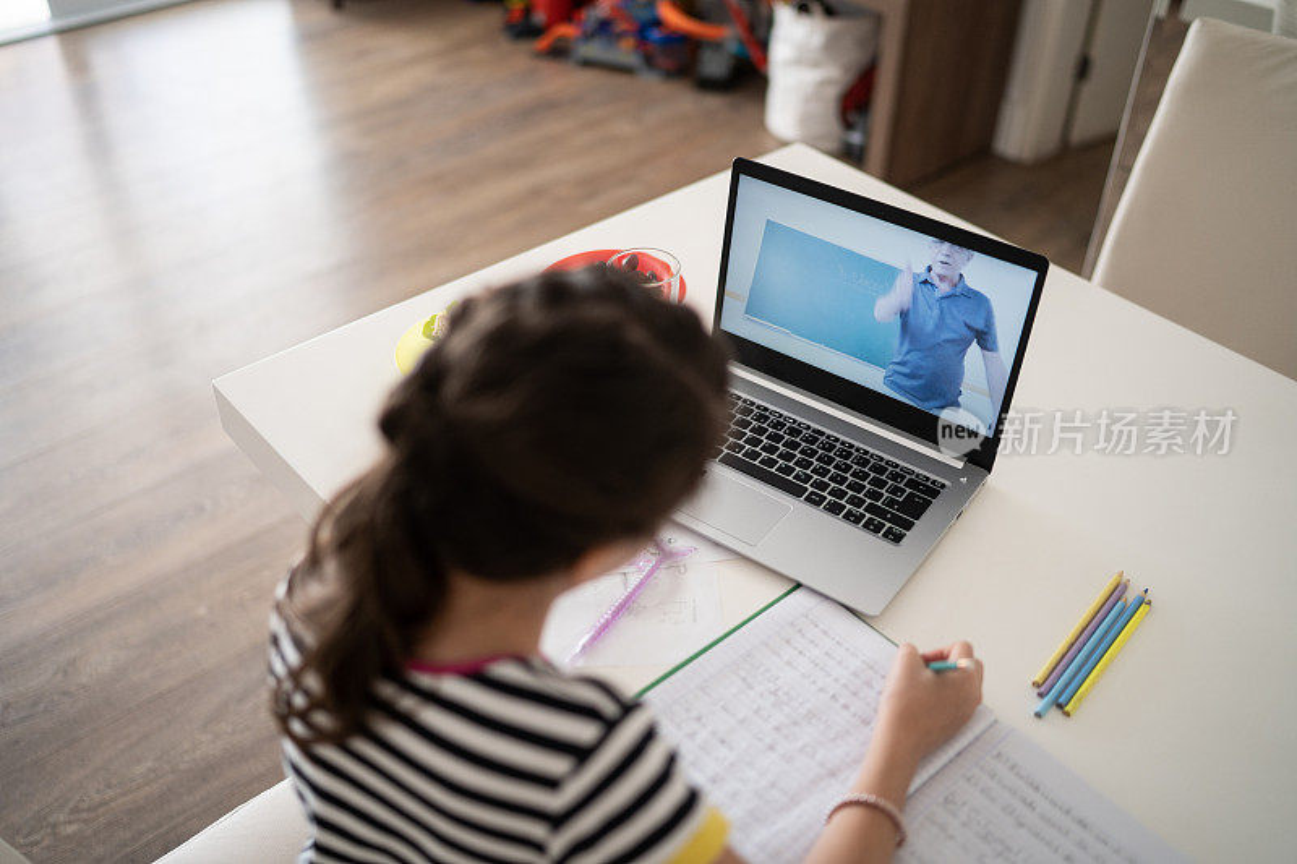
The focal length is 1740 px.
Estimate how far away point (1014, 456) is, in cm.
179.0
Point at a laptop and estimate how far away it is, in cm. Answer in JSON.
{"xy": [856, 380], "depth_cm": 177.0}
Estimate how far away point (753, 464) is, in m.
1.752
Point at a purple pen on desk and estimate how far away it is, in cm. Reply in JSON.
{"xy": [633, 592], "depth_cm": 162.5}
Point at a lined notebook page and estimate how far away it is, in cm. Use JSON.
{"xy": [785, 722], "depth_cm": 152.5}
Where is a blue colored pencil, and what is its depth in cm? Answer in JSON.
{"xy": [1080, 658], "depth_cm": 157.3}
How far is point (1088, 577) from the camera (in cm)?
165.5
